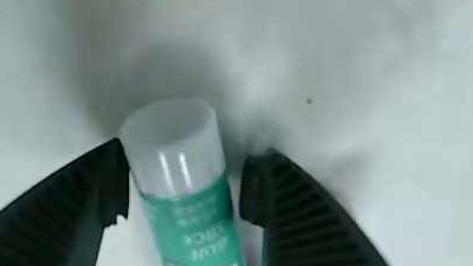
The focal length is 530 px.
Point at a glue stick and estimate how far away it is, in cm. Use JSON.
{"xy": [169, 138], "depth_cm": 12.2}
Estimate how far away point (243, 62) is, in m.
0.133
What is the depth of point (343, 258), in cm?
9.4
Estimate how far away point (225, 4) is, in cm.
12.6
